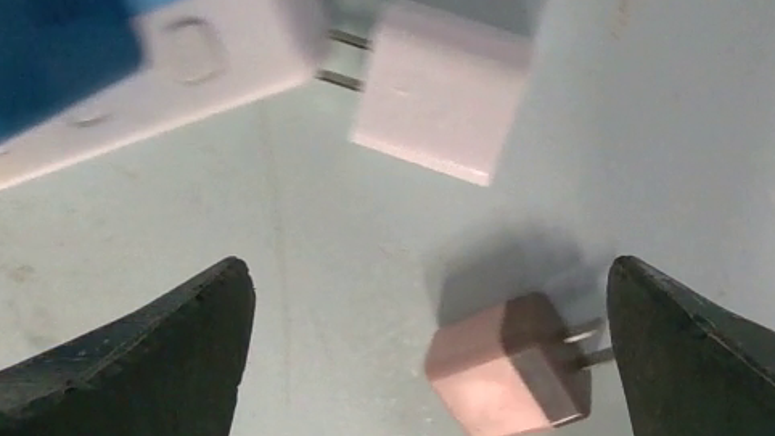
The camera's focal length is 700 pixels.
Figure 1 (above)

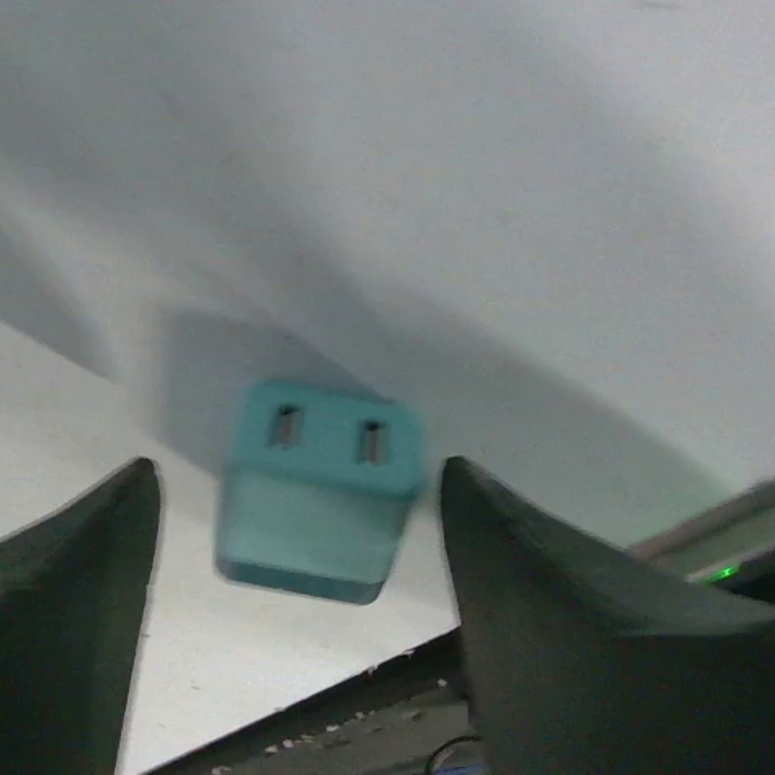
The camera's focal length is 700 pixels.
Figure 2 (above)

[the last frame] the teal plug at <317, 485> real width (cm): 3.8
